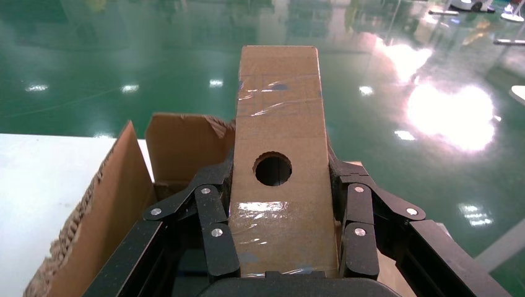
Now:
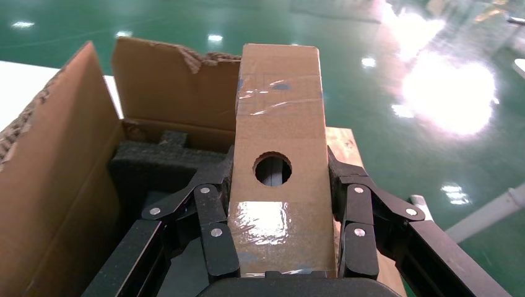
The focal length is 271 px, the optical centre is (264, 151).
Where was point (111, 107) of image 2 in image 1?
[146, 173]
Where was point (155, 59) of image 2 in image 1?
[185, 129]
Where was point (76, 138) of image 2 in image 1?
[121, 210]
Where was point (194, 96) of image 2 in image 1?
[220, 157]
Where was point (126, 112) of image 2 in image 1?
[157, 176]
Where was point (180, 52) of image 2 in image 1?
[208, 122]
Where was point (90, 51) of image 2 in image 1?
[130, 131]
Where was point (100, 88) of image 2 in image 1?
[138, 160]
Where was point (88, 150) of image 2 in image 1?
[129, 218]
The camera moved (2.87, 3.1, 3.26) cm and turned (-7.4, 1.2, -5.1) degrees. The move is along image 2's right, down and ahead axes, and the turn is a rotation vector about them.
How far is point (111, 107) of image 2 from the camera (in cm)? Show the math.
Same point in image 1: (146, 173)
Lens distortion: small
Without the rotation = (146, 173) rotated by (7.4, -1.2, 5.1) degrees = (139, 127)
Parallax in x = 139 - 111 = 28 px
Pixels from centre = 139 - 264 = -125 px
Depth = (focal length × move right - pixels from centre × move ahead) / parallax = (271 × 2.87 - (-125) × 3.26) / 28 = (777.77 - (-407.5)) / 28 = 1185.27 / 28 = 42.3 cm
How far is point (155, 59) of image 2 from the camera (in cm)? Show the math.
Same point in image 1: (185, 129)
Lens distortion: small
Without the rotation = (185, 129) rotated by (7.4, -1.2, 5.1) degrees = (181, 86)
Parallax in y = 86 - 59 = 27 px
Pixels from centre = 86 - 151 = -65 px
Depth = (focal length × move down - pixels from centre × move ahead) / parallax = (271 × 3.1 - (-65) × 3.26) / 27 = (840.1 - (-211.9)) / 27 = 1052 / 27 = 39.0 cm
